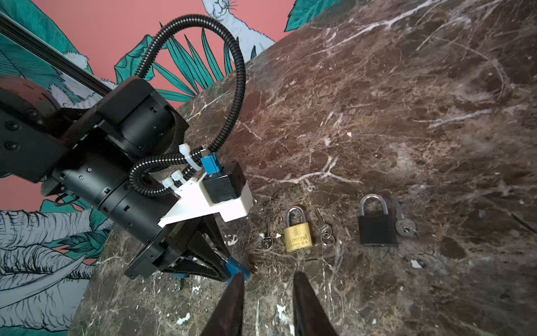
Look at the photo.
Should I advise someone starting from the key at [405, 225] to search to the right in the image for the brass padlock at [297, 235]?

no

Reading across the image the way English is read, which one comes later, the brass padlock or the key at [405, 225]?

the key

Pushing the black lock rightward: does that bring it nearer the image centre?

no

